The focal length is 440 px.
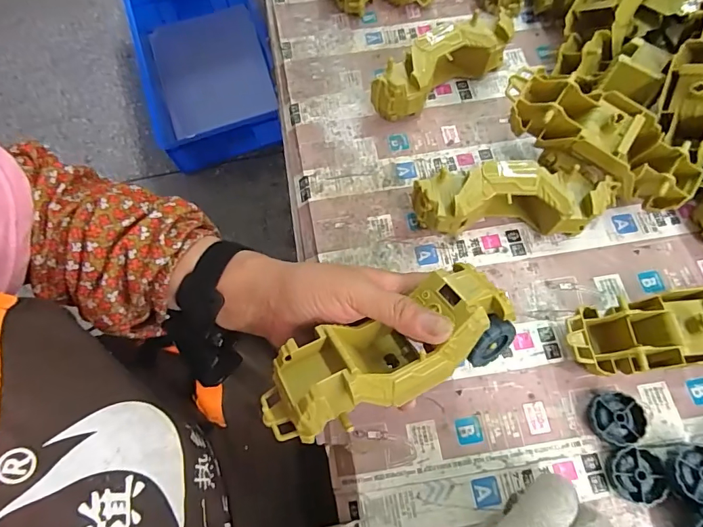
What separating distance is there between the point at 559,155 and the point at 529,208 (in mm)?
55

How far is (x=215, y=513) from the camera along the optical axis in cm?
30.7

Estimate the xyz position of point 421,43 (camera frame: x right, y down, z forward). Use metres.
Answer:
(0.071, -0.222, 0.441)

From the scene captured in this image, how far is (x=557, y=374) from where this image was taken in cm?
36.2

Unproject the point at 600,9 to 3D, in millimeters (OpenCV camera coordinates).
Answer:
(252, -258, 443)

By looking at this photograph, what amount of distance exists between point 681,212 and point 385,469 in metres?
0.36

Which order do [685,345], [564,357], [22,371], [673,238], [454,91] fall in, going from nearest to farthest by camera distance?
[22,371], [685,345], [564,357], [673,238], [454,91]

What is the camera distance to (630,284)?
0.39 meters

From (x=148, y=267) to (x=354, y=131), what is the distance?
0.26m

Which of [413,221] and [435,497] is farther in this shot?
[413,221]

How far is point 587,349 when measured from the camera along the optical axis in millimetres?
332

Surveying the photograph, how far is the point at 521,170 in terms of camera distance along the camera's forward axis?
14.84 inches

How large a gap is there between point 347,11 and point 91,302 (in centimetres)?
44.1

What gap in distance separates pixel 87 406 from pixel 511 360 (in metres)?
0.31

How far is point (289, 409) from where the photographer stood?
0.26 meters

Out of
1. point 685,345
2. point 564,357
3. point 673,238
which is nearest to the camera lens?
point 685,345

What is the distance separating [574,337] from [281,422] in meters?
0.23

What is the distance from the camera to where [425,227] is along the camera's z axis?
1.371 ft

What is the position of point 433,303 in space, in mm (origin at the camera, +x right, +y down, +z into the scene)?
(55, 27, 292)

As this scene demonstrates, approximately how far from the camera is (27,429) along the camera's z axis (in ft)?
0.68

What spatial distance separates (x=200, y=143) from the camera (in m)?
1.24

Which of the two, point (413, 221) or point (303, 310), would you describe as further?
point (413, 221)

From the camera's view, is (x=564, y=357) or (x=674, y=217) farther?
(x=674, y=217)
